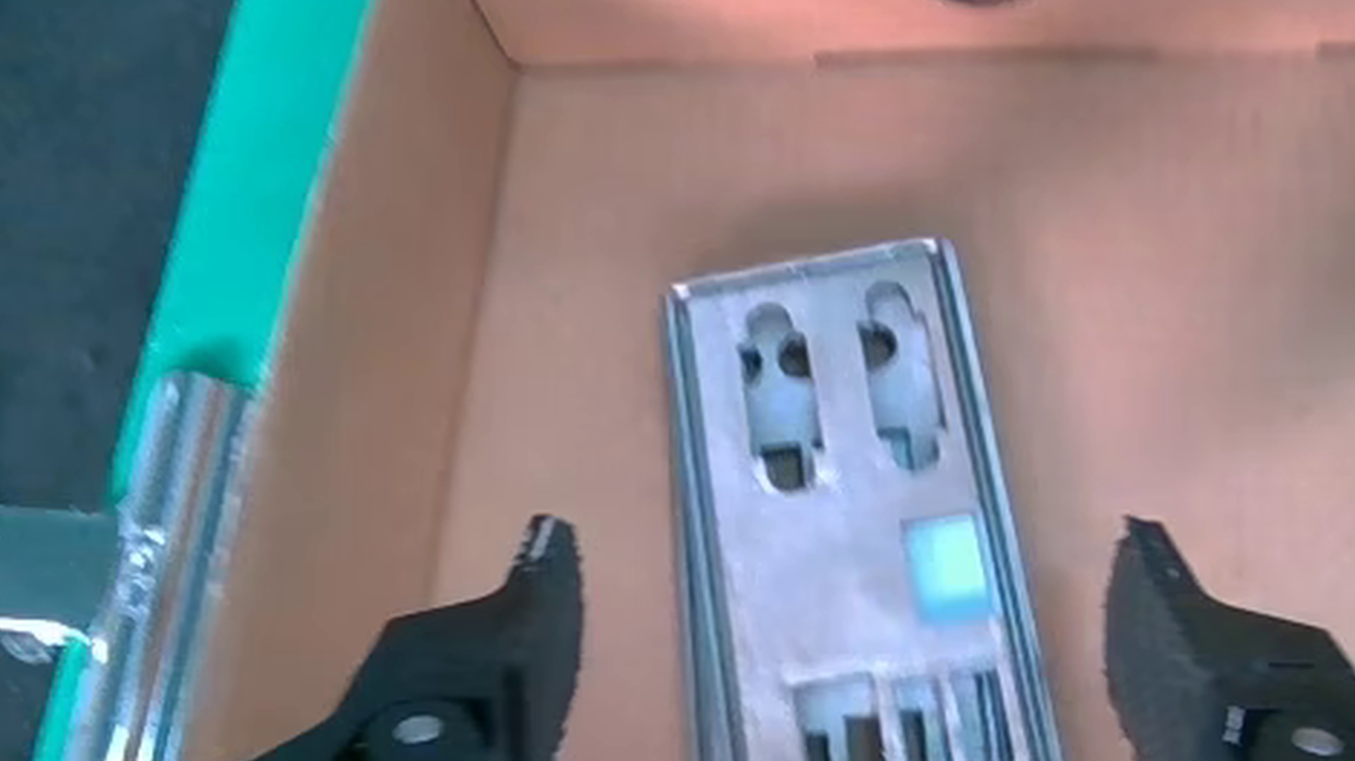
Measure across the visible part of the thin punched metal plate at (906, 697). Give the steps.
Physical size ≈ 6.2 cm
Endpoints: (697, 735), (1038, 674)
Size in pixels = √((1038 − 697)² + (735 − 674)²) = 346 px
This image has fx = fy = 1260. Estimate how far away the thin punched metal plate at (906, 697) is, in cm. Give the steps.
Depth = focal length × physical size ÷ size in pixels = 1260 × 6.2 ÷ 346 = 22.6 cm
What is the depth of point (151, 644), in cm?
22.1
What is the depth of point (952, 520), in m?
0.23
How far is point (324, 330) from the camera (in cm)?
22.4
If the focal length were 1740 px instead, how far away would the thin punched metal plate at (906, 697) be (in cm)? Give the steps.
Depth = focal length × physical size ÷ size in pixels = 1740 × 6.2 ÷ 346 = 31.2 cm
